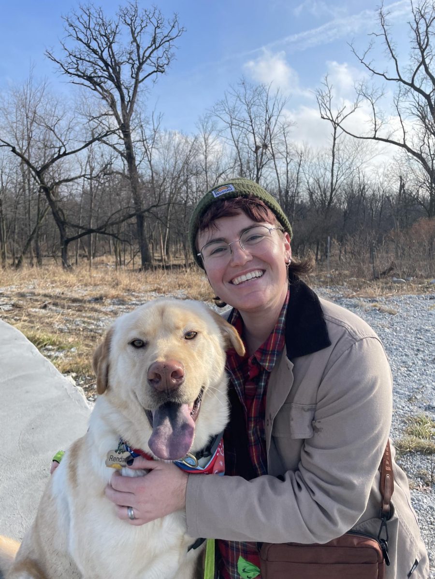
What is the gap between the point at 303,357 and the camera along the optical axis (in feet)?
4.75

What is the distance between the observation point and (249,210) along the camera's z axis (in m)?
1.80

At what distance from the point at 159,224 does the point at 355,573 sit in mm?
25234

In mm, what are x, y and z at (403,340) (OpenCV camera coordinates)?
(3202, 879, 6297)

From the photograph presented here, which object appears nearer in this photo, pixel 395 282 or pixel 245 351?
pixel 245 351

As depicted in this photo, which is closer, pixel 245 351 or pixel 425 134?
pixel 245 351

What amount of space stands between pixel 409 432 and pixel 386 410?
244 centimetres

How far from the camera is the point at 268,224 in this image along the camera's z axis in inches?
71.8

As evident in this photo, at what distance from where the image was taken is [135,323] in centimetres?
178

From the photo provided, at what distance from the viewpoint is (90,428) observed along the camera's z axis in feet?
5.65

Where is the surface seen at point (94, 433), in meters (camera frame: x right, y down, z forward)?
(-0.56, 0.66, 1.67)

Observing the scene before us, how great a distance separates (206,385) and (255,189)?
100 cm

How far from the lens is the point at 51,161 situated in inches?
683

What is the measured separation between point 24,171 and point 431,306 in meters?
22.6

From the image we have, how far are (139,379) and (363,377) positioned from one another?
87 cm

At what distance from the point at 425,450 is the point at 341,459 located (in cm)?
229

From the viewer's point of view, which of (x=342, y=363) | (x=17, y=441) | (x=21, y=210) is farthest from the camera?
(x=21, y=210)

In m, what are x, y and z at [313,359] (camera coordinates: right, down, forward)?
(0.37, 0.27, 1.42)

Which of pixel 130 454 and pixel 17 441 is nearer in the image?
pixel 130 454

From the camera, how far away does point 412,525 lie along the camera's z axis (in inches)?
56.9

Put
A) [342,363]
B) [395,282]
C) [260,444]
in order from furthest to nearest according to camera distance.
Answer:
[395,282] → [260,444] → [342,363]

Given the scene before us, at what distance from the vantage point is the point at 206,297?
10055mm

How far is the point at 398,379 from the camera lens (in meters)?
4.58
